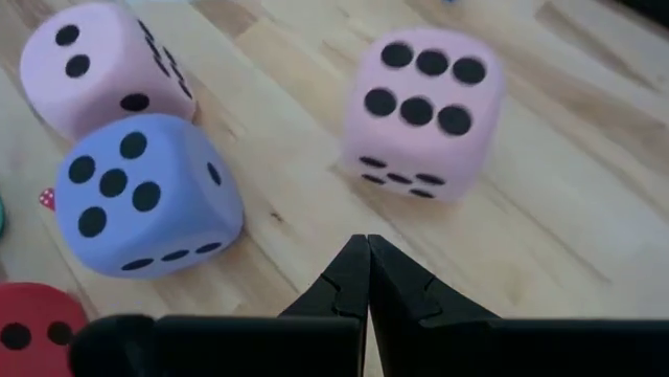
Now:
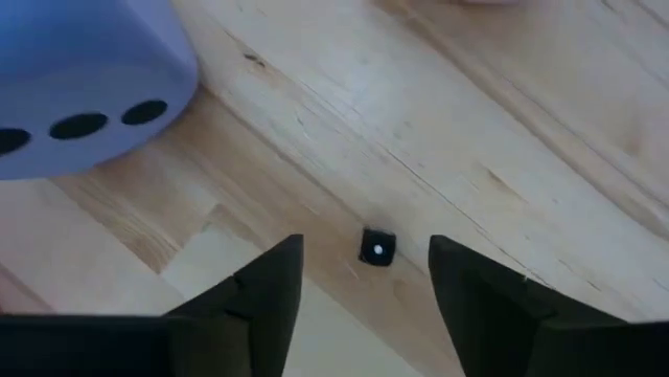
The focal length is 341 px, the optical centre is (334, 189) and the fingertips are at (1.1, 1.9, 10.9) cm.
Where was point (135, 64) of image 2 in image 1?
[209, 229]
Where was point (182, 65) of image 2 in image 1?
[232, 225]
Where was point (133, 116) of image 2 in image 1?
[201, 249]
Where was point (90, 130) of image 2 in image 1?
[179, 256]
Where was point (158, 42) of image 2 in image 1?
[222, 217]
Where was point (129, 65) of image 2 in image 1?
[206, 230]
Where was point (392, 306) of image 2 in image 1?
out of view
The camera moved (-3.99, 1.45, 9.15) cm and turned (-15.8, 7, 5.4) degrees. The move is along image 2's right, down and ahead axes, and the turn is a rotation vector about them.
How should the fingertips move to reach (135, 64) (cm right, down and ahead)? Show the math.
In image 1: (209, 229)
Lens distortion: small
With the camera's turn undone = (209, 229) rotated by (15.8, -7, -5.4) degrees = (159, 148)
Parallax in y = 148 − 64 = 84 px
Pixels from centre = 148 − 189 = -41 px
Depth = (focal length × move down − pixels from centre × move ahead) / parallax = (341 × 1.45 − (-41) × 9.15) / 84 = (494.45 − (-375.15)) / 84 = 869.6 / 84 = 10.4 cm
Right of the camera = (x − centre x) × depth / focal length = (135 − 334) × 10.4 / 341 = -6.1 cm
Down from the camera = (y − centre y) × depth / focal length = (64 − 189) × 10.4 / 341 = -3.8 cm
From the fingertips = (right, down, depth) − fingertips = (-6.1, -3.8, 10.4) − (1.1, 1.9, 10.9) = (-7.2, -5.7, -0.5) cm
Between the fingers? no
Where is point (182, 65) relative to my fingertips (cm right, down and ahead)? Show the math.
In image 1: (232, 225)
Lens distortion: small
With the camera's turn undone = (232, 225) rotated by (15.8, -7, -5.4) degrees = (183, 142)
Parallax in y = 142 − 65 = 77 px
Pixels from centre = 142 − 189 = -47 px
Depth = (focal length × move down − pixels from centre × move ahead) / parallax = (341 × 1.45 − (-47) × 9.15) / 77 = (494.45 − (-430.05)) / 77 = 924.5 / 77 = 12.0 cm
Right of the camera = (x − centre x) × depth / focal length = (182 − 334) × 12.0 / 341 = -5.3 cm
Down from the camera = (y − centre y) × depth / focal length = (65 − 189) × 12.0 / 341 = -4.4 cm
From the fingertips = (right, down, depth) − fingertips = (-5.3, -4.4, 12.0) − (1.1, 1.9, 10.9) = (-6.4, -6.3, 1.1) cm
Between the fingers? no
